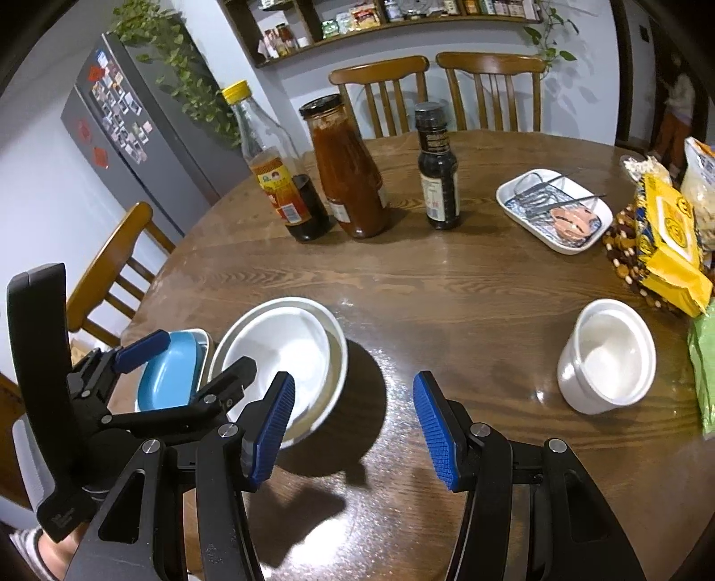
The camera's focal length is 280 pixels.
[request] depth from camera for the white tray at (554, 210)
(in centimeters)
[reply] It's roughly 25.8 cm from the lens.
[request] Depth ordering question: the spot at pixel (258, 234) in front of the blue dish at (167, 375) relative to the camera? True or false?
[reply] false
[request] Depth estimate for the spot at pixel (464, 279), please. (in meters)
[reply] Maybe 0.279 m.
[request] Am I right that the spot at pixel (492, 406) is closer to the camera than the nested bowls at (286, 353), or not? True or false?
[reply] true
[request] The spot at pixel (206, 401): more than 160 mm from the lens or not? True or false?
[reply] false
